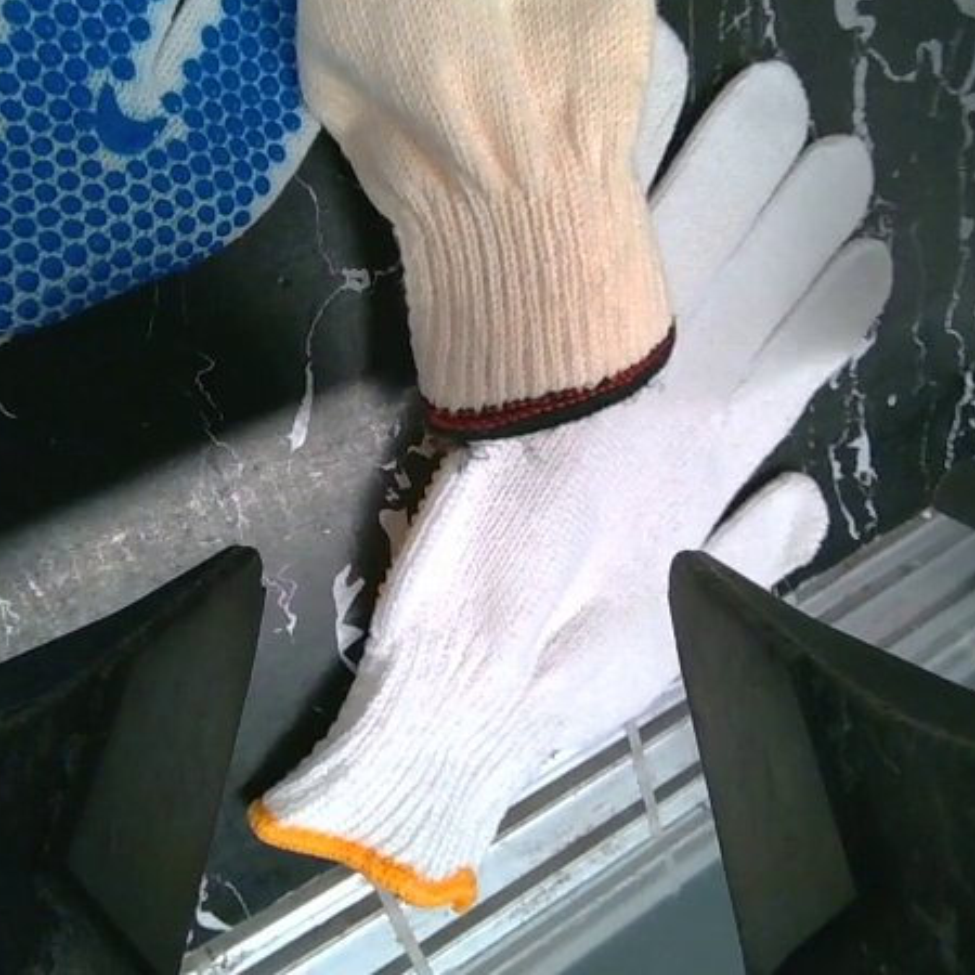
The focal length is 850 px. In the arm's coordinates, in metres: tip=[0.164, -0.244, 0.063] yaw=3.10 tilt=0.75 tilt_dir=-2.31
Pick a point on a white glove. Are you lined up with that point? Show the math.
White glove: at (516, 644)
Going straight down, the gripper lands at: (344, 479)
Error right in the picture: about 0.039 m
Error up in the picture: about -0.047 m
Picture right, in the arm's axes = (cos(yaw), sin(yaw)) = (cos(3.10), sin(3.10)) = (-0.999, 0.042)
Picture up, in the arm's axes = (-sin(yaw), cos(yaw)) = (-0.042, -0.999)
Move = error right * picture right + error up * picture up = 0.039 * (-0.999, 0.042) + (-0.047) * (-0.042, -0.999) = (-0.037, 0.049) m
New position = tip + move = (0.164, -0.244) + (-0.037, 0.049) = (0.127, -0.195) m
Length of the move = sqrt((-0.037)^2 + 0.049^2) = 0.061 m
Lined up (within 0.02 m)? 0.061 >= 0.02, so no
